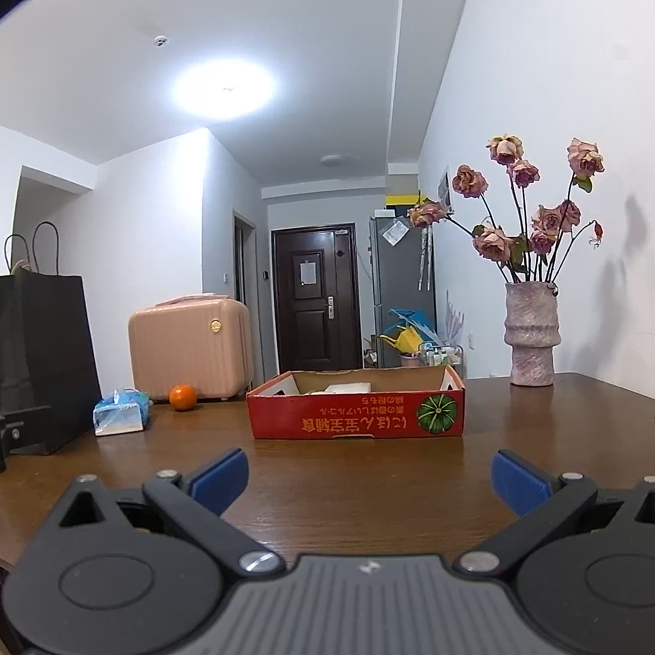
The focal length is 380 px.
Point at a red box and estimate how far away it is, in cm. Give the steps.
Location: (408, 401)
Endpoints: (248, 408), (464, 400)
Size in pixels = sqrt((464 - 248)^2 + (408 - 400)^2) = 216 px
True size ≈ 32.1 cm
Distance = focal length * true size / size in pixels = 380 * 32.1 / 216 = 56.5 cm
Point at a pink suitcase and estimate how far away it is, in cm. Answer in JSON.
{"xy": [189, 339], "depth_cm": 79.4}
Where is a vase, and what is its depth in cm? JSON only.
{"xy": [531, 321], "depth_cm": 77.3}
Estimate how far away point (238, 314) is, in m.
0.83
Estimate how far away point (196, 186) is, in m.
2.73
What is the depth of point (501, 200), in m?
1.43
